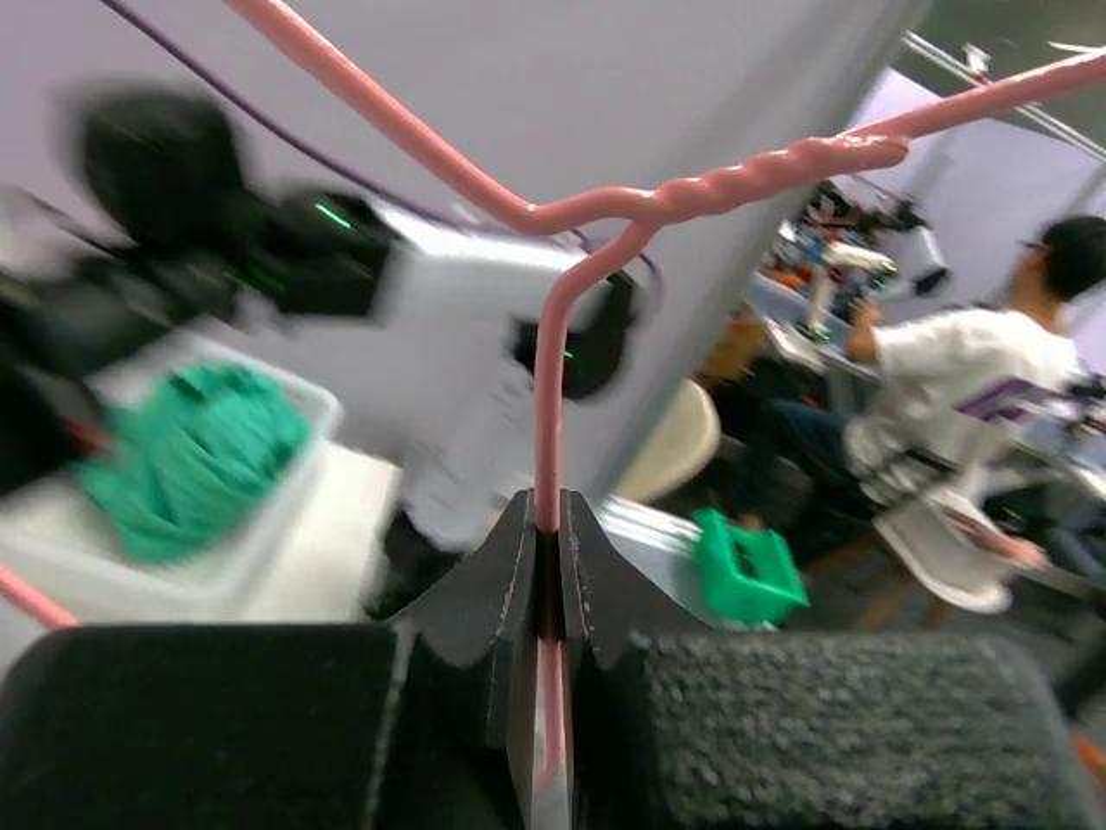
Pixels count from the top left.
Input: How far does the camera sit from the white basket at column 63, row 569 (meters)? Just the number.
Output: 0.540
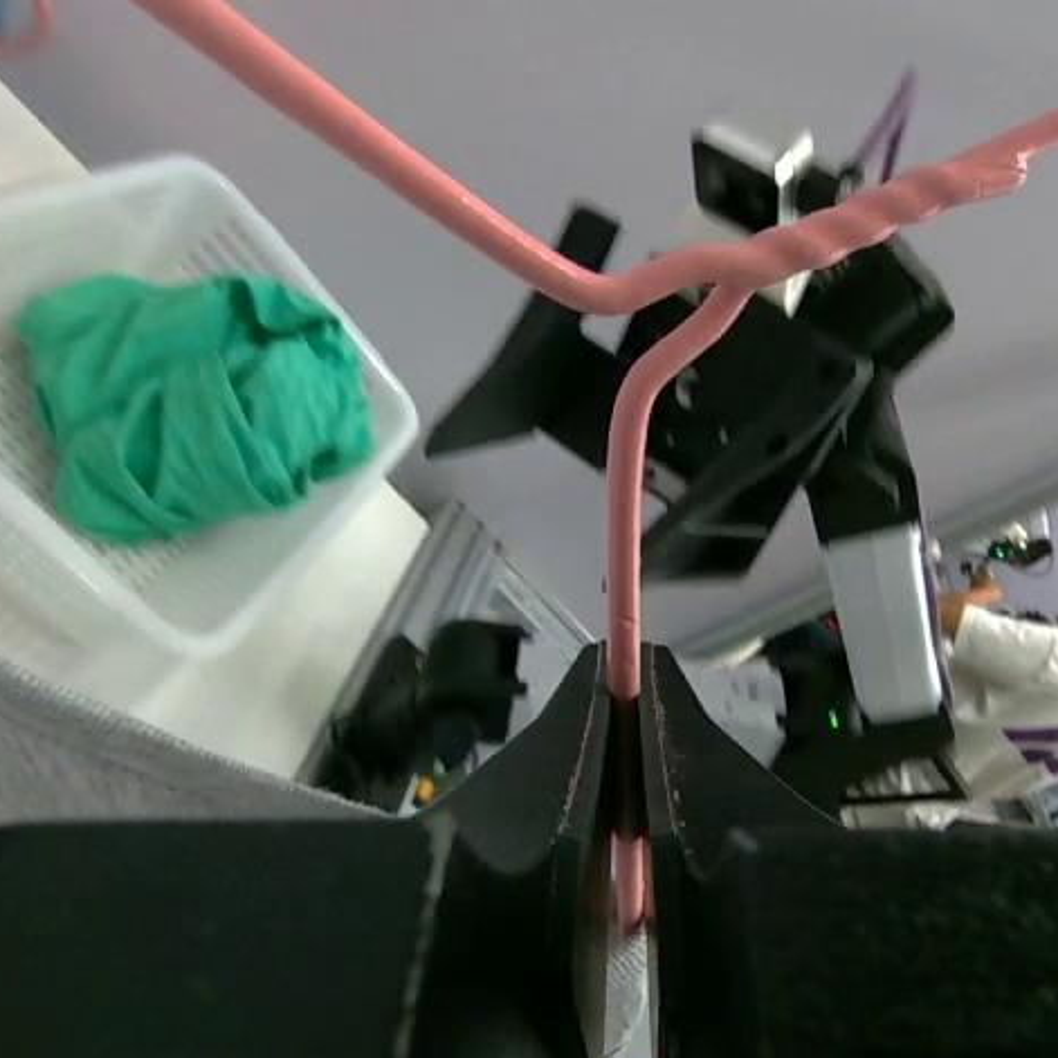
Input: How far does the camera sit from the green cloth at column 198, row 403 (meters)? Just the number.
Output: 0.555
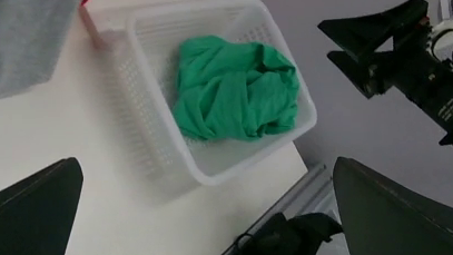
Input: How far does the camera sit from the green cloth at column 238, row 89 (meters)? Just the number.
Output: 0.676
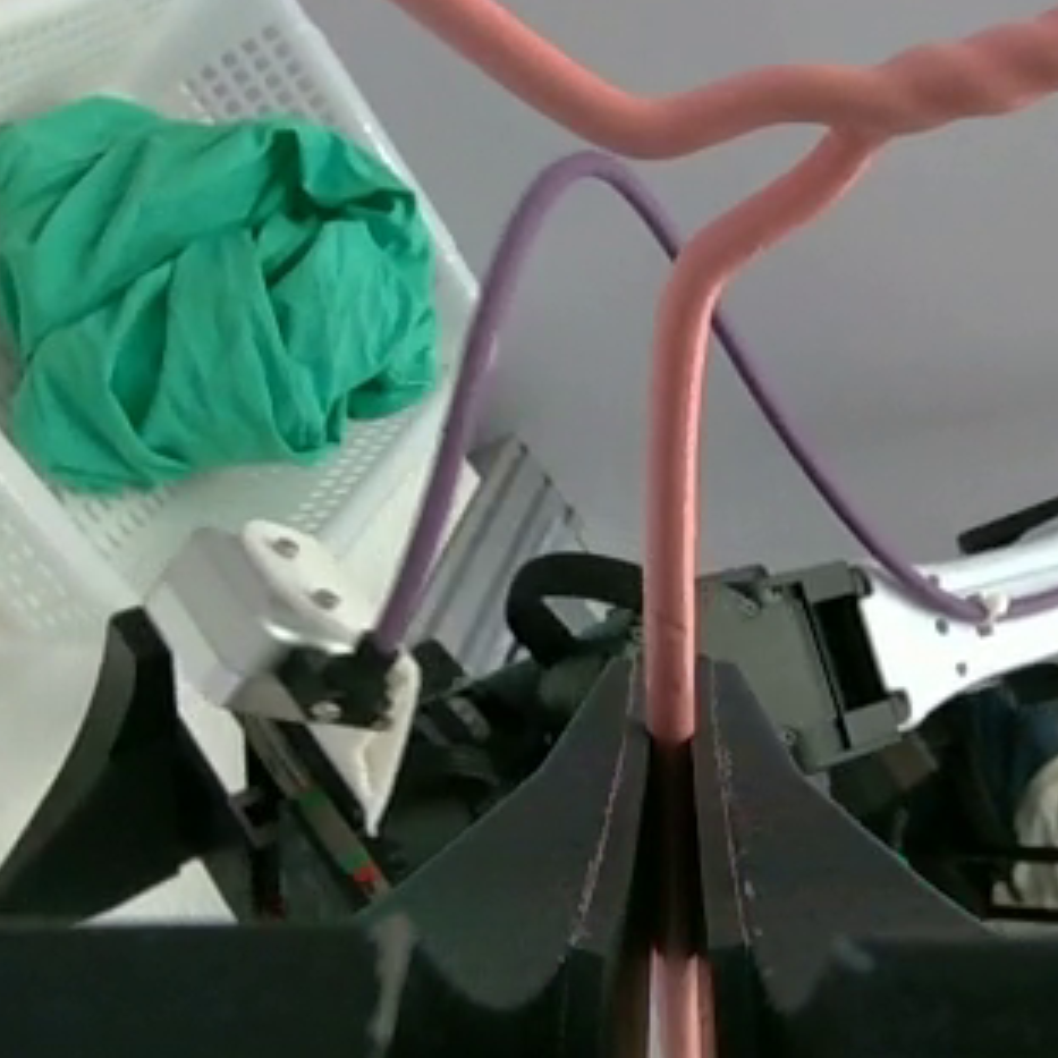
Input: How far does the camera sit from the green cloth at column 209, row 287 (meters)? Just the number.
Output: 0.596
